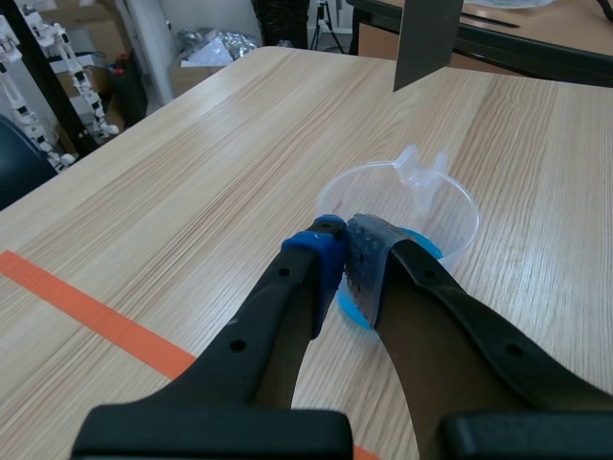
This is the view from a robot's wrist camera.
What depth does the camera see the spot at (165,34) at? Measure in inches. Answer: Somewhere near 81.6 inches.
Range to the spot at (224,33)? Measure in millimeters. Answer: Its depth is about 2108 millimeters.
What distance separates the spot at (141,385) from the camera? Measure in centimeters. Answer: Roughly 24.5 centimeters.
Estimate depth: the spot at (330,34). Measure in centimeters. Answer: It's 228.2 centimeters away.
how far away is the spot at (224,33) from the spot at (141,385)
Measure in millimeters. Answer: About 2271 millimeters apart.
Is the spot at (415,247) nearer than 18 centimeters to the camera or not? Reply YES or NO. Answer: YES.
